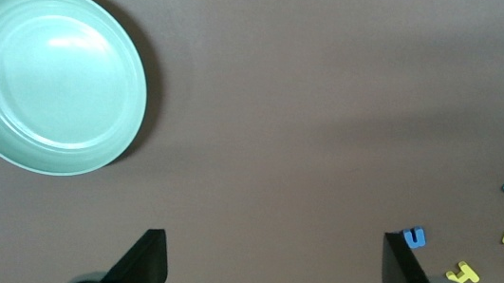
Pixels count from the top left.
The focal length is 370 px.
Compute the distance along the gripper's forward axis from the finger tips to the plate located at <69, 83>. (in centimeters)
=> Around 23.7 cm.
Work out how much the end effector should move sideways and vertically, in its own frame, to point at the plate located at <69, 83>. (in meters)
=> Left by 0.238 m, up by 0.072 m.
